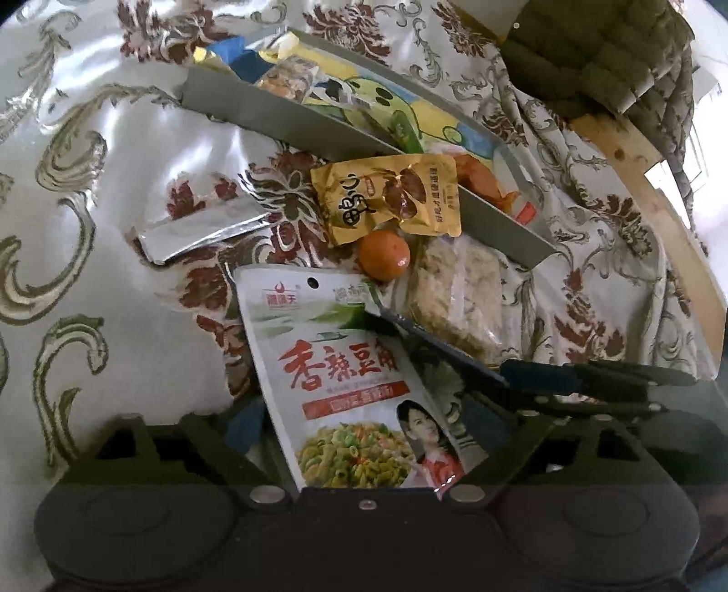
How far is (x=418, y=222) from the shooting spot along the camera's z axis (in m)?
0.216

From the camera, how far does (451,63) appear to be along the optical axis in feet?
1.603

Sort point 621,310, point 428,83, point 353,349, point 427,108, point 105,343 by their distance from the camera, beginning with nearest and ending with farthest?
point 105,343 < point 353,349 < point 621,310 < point 427,108 < point 428,83

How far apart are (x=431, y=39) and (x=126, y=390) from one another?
679mm

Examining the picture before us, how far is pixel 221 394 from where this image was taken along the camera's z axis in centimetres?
11.8

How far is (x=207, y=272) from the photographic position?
0.142 metres

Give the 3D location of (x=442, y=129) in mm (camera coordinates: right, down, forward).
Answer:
(97, -241, 389)

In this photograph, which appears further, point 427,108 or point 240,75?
point 427,108

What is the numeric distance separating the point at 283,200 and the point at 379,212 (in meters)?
0.063

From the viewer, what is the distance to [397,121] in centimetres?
30.0

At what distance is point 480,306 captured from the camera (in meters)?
0.235

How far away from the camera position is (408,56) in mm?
451

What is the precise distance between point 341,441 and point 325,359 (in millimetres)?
40

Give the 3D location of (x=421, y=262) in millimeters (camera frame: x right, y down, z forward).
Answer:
(36, -36, 230)

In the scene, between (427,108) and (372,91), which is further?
(427,108)

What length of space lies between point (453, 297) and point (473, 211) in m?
0.079

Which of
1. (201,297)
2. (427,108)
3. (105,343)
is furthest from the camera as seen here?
(427,108)

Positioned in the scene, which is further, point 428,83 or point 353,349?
point 428,83

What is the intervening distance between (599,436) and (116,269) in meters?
0.182

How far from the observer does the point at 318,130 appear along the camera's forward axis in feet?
0.690

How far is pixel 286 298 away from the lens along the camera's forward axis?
166mm

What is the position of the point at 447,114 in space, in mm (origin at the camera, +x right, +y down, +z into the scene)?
(109, -275, 402)

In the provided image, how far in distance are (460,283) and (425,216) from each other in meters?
0.054
